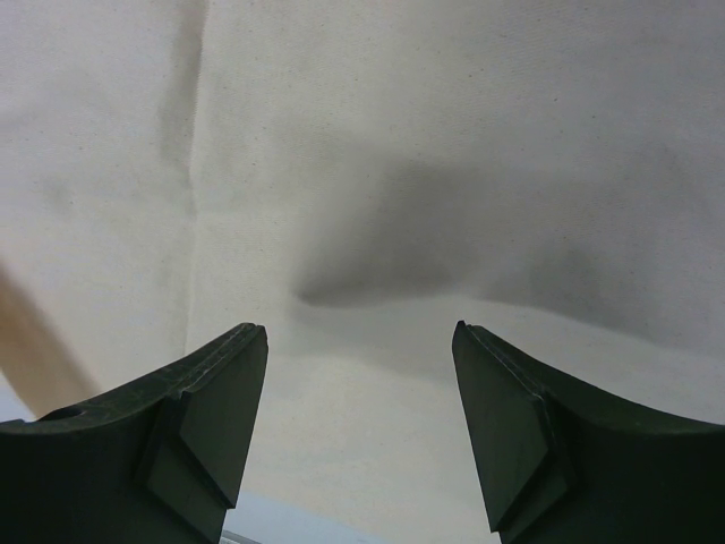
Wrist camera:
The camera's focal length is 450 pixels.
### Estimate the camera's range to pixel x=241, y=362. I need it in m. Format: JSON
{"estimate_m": 0.120}

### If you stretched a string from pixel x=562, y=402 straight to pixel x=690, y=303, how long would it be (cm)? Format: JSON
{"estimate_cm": 10.0}

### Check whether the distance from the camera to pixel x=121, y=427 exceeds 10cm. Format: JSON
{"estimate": false}

